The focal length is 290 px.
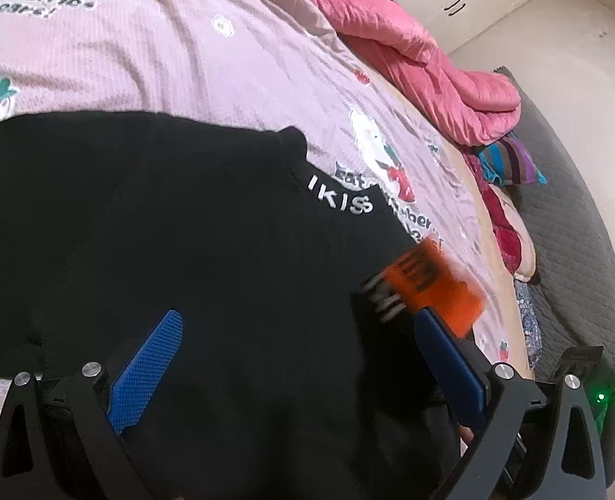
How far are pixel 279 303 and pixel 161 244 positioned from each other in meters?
0.08

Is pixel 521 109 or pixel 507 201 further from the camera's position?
pixel 521 109

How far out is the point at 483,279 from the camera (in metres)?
0.51

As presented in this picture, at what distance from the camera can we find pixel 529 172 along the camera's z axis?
1.05 m

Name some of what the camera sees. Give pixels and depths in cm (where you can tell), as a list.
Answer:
- black sweater (186, 233): 14.9 cm
- cuff (435, 285)
- grey headboard (575, 261)
- pink strawberry bedsheet (148, 47): 17.0 cm

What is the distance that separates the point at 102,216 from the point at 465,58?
3.01 m

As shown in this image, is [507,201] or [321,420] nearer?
[321,420]

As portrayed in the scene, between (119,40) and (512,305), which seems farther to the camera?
(512,305)

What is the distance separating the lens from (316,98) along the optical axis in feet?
1.12

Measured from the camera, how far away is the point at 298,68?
13.18 inches

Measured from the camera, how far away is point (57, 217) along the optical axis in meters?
0.10

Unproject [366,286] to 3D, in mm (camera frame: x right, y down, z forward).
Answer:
(52, 33, 248)

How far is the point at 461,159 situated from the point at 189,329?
4.182 ft

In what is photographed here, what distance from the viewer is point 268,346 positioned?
15.7 cm

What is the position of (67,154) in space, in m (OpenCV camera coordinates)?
(-0.133, -0.051, 0.110)

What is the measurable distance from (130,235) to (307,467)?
0.584 ft

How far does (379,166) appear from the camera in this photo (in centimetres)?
39.4

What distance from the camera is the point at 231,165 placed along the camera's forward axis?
7.48 inches
